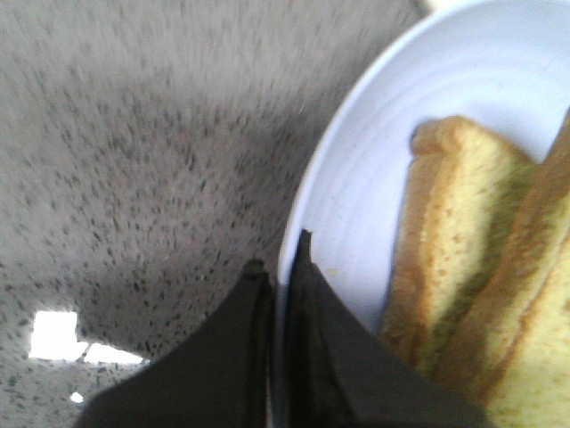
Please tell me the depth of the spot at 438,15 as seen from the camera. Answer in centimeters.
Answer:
Roughly 15.6 cm from the viewpoint.
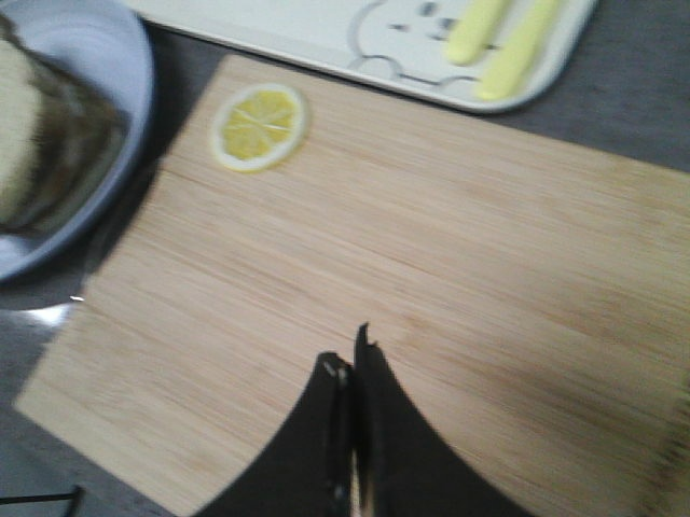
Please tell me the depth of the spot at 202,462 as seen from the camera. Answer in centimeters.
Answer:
Roughly 26.1 cm from the viewpoint.
